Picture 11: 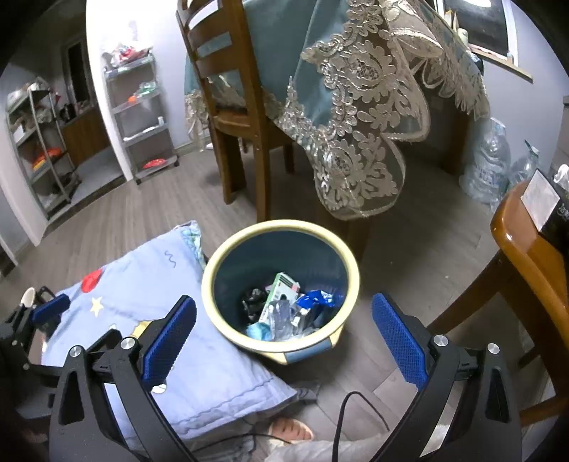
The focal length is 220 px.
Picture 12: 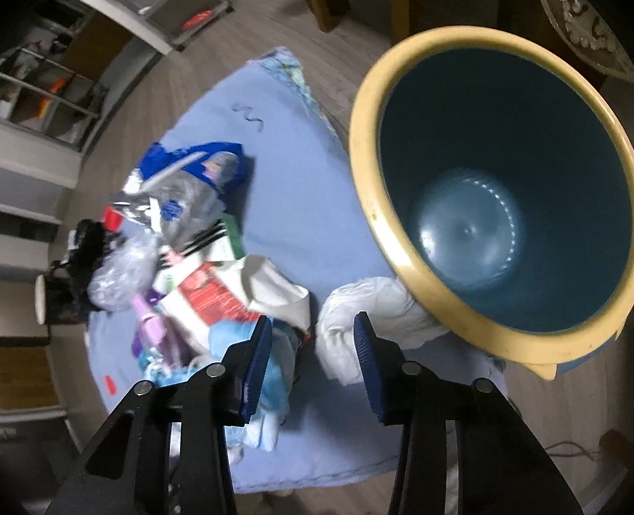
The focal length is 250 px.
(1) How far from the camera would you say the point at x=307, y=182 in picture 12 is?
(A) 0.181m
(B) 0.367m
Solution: (A) 0.181m
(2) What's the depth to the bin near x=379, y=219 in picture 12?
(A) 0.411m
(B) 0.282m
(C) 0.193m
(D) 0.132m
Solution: (D) 0.132m
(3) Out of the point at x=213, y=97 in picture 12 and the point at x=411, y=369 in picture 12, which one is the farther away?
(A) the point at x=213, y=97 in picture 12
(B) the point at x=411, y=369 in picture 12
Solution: (A) the point at x=213, y=97 in picture 12
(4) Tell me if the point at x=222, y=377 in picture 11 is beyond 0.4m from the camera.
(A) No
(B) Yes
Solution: (A) No
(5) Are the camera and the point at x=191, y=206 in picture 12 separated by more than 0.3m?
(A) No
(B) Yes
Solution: (A) No
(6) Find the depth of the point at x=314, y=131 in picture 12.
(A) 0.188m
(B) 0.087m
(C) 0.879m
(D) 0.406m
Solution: (A) 0.188m
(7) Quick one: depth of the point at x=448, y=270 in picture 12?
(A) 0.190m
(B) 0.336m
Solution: (B) 0.336m
